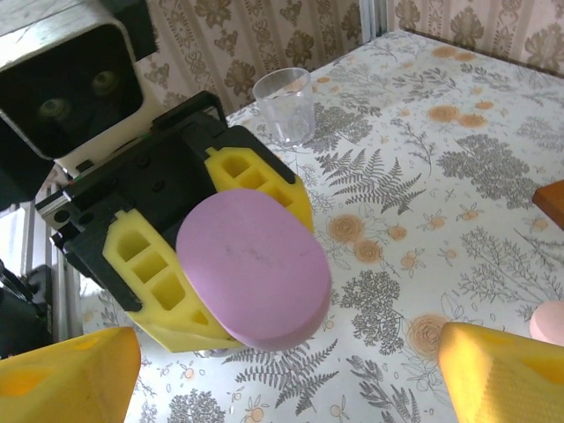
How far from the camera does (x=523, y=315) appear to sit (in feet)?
0.950

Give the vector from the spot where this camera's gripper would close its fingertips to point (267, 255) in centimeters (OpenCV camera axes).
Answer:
(-0.7, -2.2, 1.6)

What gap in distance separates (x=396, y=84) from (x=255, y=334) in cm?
56.3

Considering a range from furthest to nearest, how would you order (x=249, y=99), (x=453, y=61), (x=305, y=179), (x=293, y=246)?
(x=249, y=99), (x=453, y=61), (x=305, y=179), (x=293, y=246)

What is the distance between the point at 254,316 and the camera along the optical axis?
0.101m

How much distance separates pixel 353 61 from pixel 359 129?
8.61 inches

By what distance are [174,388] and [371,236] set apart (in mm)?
252

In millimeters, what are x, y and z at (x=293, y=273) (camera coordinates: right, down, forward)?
(3, 19, 104)

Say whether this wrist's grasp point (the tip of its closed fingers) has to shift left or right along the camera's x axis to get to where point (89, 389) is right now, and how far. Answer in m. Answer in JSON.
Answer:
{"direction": "left", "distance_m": 0.043}

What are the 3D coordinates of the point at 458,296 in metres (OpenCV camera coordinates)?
(0.160, 0.078, 0.314)

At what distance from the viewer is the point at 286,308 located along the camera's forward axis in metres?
0.100

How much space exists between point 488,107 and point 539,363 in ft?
1.630

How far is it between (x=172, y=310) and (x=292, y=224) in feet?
0.164

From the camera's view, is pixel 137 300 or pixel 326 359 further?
pixel 326 359

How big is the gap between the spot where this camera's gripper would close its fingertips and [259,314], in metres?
0.013

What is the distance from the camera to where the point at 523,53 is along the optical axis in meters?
0.518

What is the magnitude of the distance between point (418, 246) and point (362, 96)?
0.308 metres

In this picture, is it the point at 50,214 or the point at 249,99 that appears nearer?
the point at 50,214

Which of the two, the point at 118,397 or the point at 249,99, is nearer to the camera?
the point at 118,397

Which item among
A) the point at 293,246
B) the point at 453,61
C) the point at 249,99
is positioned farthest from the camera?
the point at 249,99

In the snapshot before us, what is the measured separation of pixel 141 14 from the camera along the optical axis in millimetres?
117

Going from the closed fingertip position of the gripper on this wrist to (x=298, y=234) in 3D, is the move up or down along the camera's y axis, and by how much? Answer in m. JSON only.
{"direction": "up", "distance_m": 0.028}

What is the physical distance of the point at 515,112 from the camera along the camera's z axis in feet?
1.487

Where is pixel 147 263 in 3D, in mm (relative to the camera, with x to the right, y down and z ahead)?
(-50, 19, 124)

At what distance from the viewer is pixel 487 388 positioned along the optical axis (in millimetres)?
73

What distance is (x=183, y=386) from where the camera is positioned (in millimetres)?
324

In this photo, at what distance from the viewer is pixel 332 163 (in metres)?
0.478
